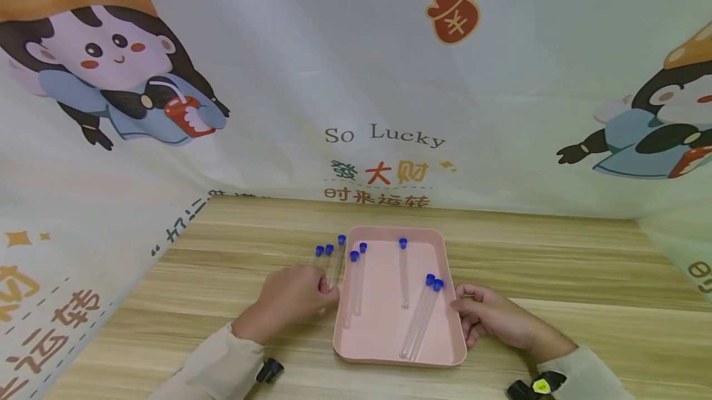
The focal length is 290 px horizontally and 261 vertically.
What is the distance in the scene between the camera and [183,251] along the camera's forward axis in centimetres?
58.1

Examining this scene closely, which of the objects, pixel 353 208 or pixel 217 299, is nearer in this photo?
pixel 217 299

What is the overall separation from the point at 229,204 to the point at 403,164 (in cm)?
43.1

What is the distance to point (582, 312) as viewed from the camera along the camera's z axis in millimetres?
469

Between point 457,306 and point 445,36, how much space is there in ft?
1.336

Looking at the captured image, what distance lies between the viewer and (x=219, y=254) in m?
0.576

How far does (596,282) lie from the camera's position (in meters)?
0.508

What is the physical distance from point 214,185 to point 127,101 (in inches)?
10.99

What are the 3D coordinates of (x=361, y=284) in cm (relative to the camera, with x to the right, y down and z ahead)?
(-0.5, 17.4, 52.4)

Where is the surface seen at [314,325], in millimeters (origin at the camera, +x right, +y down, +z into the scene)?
(-82, 231, 471)

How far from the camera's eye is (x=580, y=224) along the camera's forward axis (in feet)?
1.985

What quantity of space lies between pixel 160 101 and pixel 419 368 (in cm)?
60.4

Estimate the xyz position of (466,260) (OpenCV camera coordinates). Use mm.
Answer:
(199, 135, 563)

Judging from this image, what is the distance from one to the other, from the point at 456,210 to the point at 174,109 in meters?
0.593

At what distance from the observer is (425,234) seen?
23.59 inches

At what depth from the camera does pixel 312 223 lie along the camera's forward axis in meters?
0.633

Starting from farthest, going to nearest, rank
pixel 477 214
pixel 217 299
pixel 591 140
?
pixel 477 214 > pixel 217 299 > pixel 591 140

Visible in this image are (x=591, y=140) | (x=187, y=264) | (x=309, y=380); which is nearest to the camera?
(x=309, y=380)

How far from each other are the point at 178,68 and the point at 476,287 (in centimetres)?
60.2

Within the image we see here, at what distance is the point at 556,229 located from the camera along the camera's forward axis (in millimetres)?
602

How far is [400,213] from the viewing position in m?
0.662

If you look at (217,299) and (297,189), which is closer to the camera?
(217,299)

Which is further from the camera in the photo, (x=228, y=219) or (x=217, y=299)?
(x=228, y=219)
